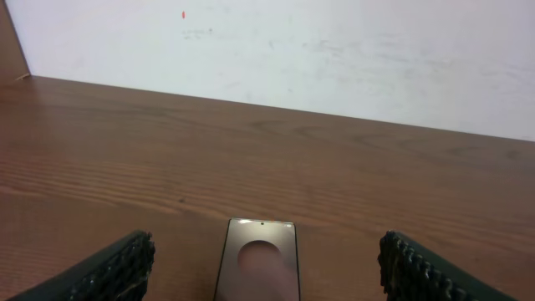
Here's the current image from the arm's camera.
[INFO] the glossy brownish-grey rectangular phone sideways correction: Left 0.010 m
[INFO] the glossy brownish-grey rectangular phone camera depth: 0.267 m
